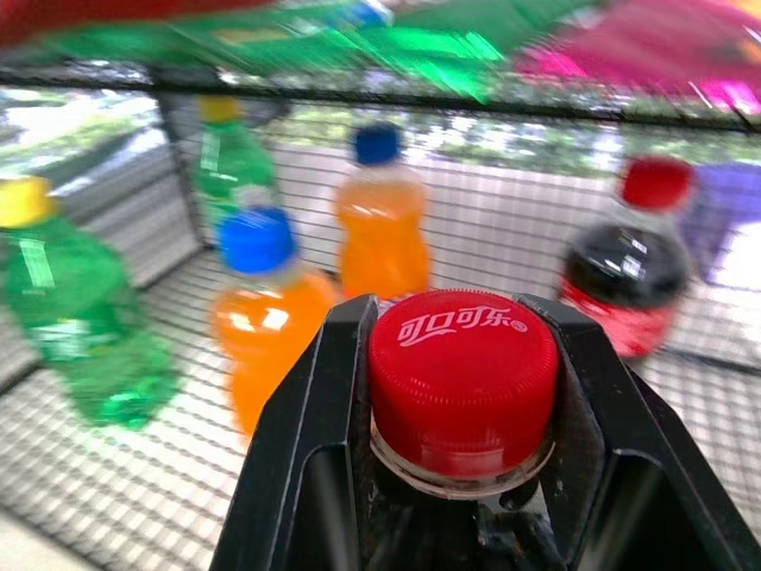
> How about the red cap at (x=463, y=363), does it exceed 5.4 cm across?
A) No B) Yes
A
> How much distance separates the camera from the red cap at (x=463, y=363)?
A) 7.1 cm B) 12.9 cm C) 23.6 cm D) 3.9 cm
A
